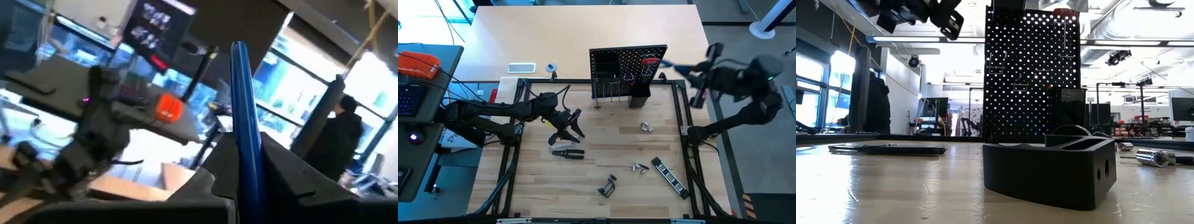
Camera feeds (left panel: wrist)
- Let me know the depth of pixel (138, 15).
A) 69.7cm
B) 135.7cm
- B)
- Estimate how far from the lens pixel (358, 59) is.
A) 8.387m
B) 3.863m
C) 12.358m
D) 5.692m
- B)
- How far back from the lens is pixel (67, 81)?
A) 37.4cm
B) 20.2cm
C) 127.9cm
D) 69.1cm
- C)
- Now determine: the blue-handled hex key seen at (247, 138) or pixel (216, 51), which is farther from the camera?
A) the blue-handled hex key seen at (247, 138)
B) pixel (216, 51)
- B)
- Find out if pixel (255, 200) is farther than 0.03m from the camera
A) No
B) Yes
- B)
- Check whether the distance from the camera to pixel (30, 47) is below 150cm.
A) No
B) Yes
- A)
